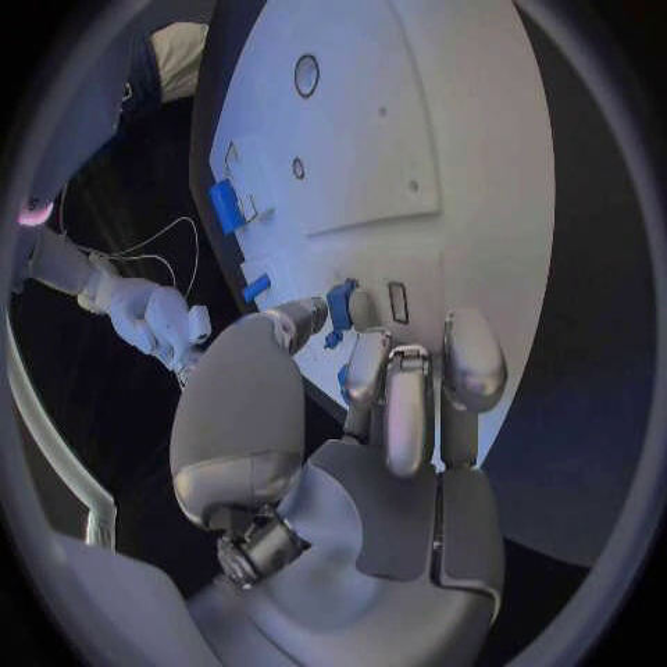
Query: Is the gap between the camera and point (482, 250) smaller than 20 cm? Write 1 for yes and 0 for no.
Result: 1
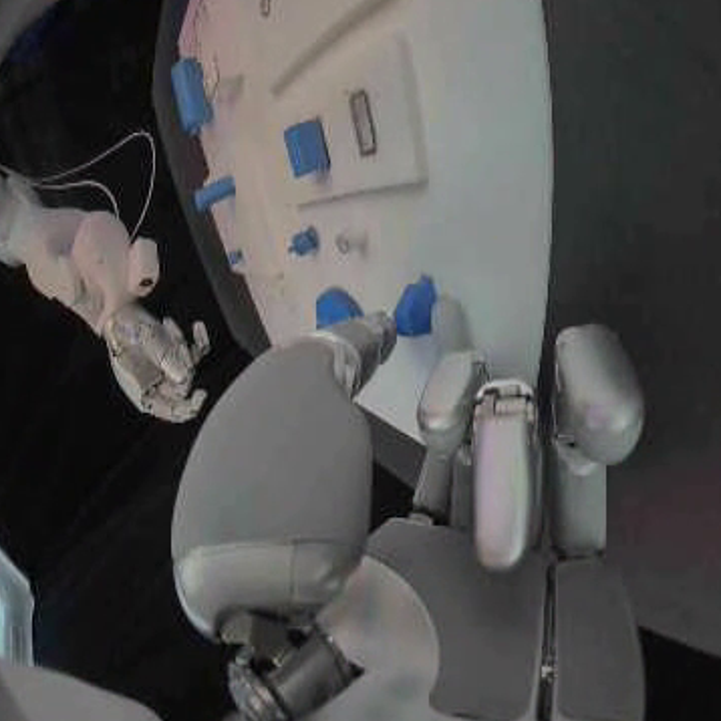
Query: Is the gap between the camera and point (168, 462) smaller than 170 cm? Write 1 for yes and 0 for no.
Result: 1
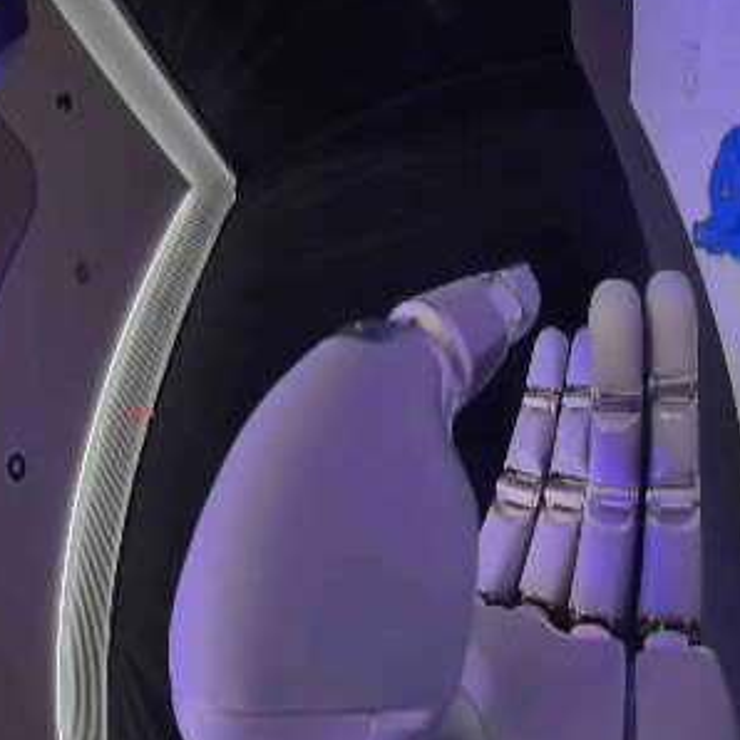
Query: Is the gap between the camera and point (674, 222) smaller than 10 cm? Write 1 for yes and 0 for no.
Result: 0
